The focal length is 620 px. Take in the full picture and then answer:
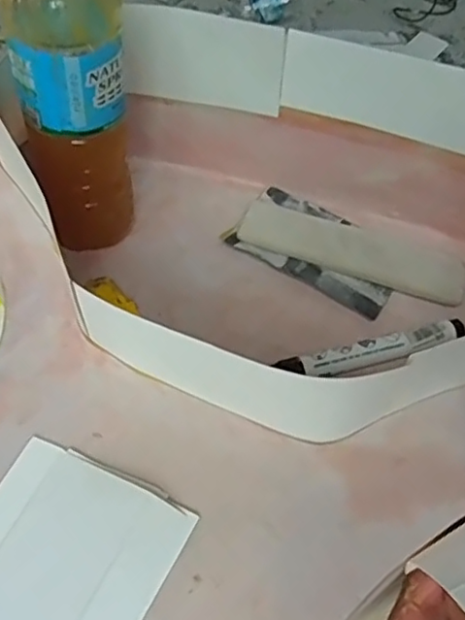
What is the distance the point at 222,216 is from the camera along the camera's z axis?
44.6 centimetres

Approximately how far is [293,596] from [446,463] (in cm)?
8.4

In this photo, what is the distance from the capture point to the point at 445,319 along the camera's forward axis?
40.4 cm

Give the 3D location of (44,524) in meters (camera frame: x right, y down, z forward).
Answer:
(-0.069, 0.078, 0.231)

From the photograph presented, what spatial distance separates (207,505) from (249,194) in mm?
270

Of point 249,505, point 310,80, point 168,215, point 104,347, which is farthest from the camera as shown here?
point 168,215

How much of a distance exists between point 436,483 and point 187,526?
103 mm

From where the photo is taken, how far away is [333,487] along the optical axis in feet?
0.837

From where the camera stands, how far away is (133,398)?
0.274 metres

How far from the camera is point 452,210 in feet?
1.402

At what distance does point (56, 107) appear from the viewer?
321mm

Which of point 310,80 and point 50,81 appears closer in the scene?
point 50,81

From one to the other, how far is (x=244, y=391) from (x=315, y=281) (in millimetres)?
157

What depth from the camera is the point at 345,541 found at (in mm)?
243

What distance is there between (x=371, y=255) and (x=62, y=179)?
20.5 cm

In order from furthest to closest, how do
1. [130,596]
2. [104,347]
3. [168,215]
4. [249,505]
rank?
[168,215]
[104,347]
[249,505]
[130,596]

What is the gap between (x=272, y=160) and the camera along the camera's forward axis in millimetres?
445

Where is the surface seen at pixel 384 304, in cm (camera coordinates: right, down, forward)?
(10.0, -0.4, 40.8)

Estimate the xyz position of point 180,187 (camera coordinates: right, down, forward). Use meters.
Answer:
(-0.040, -0.092, 0.462)

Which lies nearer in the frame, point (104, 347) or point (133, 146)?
point (104, 347)

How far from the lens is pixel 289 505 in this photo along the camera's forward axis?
24.9 centimetres
